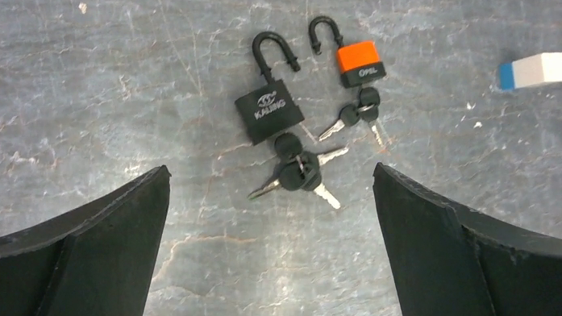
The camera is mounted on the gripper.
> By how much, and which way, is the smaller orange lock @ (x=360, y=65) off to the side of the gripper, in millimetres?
Right: 90 millimetres.
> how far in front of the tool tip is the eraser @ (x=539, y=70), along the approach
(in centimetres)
About 21.6 centimetres.
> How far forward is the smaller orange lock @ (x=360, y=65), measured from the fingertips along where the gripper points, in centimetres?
About 20.5 centimetres.
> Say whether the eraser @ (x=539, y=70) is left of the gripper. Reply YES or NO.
NO.
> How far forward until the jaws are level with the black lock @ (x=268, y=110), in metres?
About 0.148 metres.
